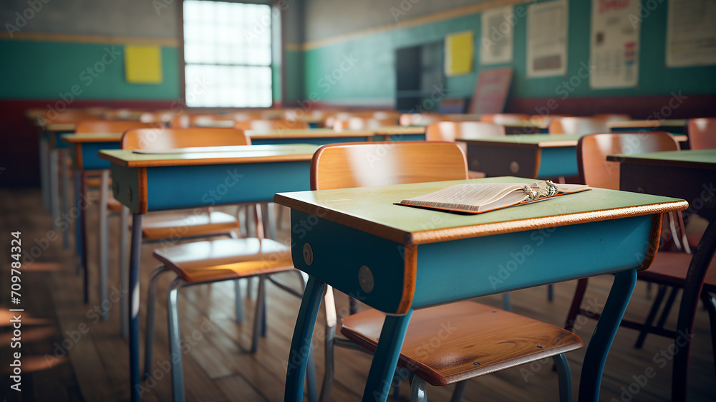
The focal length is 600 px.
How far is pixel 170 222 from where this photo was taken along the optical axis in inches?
95.1

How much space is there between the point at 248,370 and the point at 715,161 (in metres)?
1.57

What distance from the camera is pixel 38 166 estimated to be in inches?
318

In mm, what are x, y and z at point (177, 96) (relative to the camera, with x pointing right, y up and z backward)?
(-2995, 1732, -9984)

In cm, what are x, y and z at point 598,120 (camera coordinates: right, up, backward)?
(156, 52, -391)

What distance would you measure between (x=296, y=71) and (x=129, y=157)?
995cm

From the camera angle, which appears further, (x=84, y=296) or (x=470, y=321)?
(x=84, y=296)

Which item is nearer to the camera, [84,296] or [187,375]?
[187,375]

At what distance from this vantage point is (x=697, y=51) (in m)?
4.89

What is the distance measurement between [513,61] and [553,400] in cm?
542

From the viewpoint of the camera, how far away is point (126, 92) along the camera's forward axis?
30.9ft

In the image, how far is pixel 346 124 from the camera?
4.77 meters

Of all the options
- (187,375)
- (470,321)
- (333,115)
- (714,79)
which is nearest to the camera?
(470,321)

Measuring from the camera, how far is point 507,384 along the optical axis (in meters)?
1.94

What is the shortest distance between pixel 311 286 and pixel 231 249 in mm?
1007

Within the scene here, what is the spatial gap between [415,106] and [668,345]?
20.9 feet

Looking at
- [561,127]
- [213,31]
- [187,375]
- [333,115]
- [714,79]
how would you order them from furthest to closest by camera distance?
[213,31] → [333,115] → [714,79] → [561,127] → [187,375]

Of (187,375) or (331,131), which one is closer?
(187,375)

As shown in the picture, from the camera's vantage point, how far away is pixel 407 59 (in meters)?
8.39

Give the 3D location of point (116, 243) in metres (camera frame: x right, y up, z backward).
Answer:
(-1.71, -0.30, -4.27)

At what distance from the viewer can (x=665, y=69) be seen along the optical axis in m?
5.21

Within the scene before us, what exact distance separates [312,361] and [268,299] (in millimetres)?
1287

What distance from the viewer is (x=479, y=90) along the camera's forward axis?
705cm
